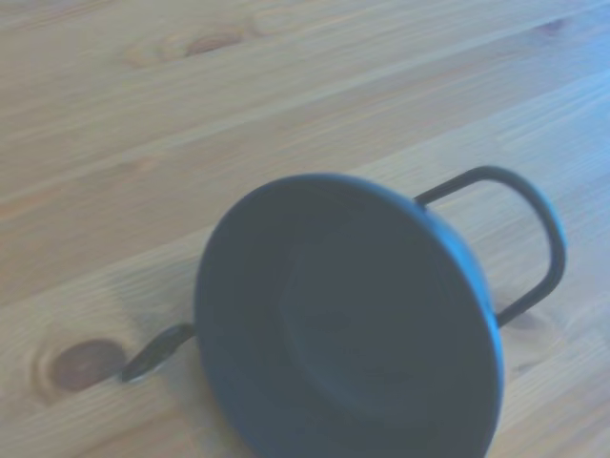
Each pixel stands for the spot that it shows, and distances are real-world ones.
Q: distance between the point at (579,335) and the point at (314,15)?
24 centimetres
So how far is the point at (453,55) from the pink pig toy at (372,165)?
not found
